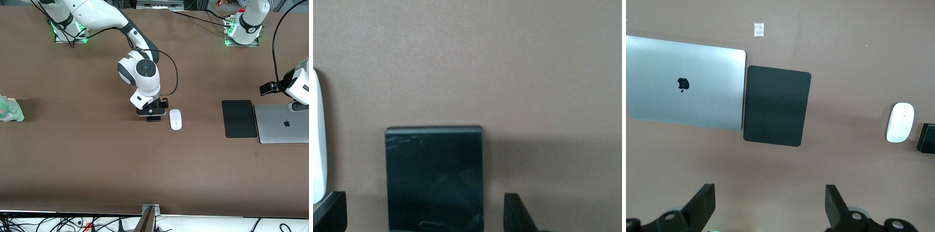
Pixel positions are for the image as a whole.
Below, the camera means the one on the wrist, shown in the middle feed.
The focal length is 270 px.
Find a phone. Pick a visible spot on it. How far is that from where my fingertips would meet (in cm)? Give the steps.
Where the fingertips would meet: pixel (427, 199), depth ≈ 16.4 cm
Phone: pixel (435, 181), depth ≈ 19.6 cm
Forward = object depth - fingertip depth = 19.6 - 16.4 = 3.2 cm
Right of the fingertips ≈ 0.4 cm
Down from the fingertips ≈ -0.1 cm
Total distance = √(forward² + right² + down²) = √(3.2² + 0.4² + (-0.1)²) = 3.2 cm
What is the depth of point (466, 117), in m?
0.21
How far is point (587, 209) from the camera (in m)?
0.20
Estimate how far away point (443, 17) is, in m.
0.21
